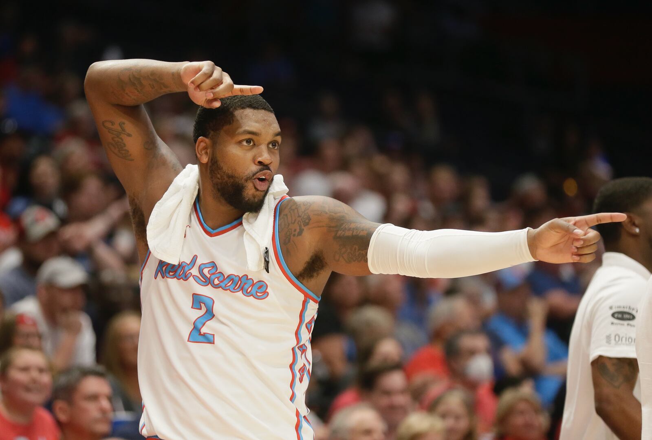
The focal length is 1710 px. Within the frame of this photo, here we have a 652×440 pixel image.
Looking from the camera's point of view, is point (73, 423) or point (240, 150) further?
point (73, 423)

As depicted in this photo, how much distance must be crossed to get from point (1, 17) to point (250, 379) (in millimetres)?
13906

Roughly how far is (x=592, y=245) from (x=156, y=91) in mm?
2037

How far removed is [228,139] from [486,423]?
6.55 meters

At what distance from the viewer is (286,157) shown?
1831cm

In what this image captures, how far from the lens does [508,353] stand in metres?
14.8

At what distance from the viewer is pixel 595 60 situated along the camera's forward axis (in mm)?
31016

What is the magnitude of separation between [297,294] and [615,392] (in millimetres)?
1295

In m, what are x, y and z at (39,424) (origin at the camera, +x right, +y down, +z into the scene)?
(-1.58, 1.13, 9.48)

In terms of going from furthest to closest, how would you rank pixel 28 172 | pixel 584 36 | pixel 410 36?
pixel 584 36 > pixel 410 36 > pixel 28 172

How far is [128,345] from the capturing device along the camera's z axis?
1095 cm

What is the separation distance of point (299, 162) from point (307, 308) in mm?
13101

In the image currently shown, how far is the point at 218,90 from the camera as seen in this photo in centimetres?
591

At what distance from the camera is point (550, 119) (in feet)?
88.7

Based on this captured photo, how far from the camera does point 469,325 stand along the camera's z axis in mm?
14305

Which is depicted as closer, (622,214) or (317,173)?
(622,214)

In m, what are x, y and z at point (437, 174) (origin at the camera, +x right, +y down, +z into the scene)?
(1.37, -0.55, 21.12)

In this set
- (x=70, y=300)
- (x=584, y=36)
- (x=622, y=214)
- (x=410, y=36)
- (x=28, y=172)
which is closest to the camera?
(x=622, y=214)

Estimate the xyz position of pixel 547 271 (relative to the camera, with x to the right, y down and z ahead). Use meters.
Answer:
(2.44, 0.57, 18.83)

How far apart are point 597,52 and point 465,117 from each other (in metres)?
5.06

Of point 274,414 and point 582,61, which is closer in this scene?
point 274,414

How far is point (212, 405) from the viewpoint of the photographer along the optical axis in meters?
5.94

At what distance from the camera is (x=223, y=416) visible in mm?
5910
